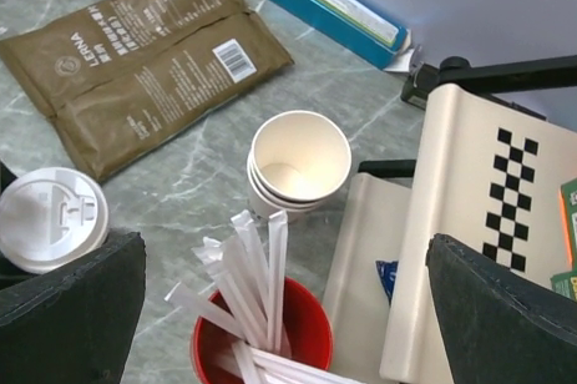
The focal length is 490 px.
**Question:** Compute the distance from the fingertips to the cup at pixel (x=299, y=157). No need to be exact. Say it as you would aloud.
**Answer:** Thirty-six centimetres.

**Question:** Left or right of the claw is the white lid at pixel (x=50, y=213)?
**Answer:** Left.

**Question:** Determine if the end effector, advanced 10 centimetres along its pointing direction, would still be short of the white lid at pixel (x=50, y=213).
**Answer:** Yes.

